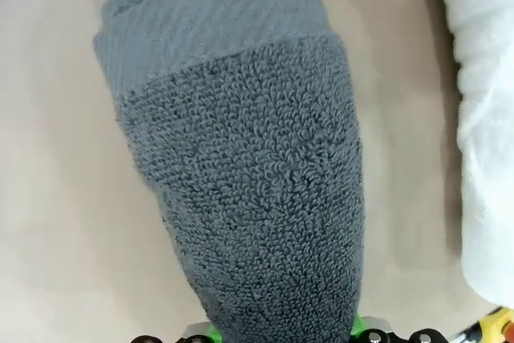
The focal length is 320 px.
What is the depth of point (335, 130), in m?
0.085
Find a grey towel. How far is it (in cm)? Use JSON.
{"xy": [228, 81], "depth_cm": 7.5}
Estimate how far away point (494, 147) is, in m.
0.148
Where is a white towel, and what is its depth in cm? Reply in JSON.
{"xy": [511, 47], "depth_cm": 11.4}
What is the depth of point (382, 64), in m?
0.162
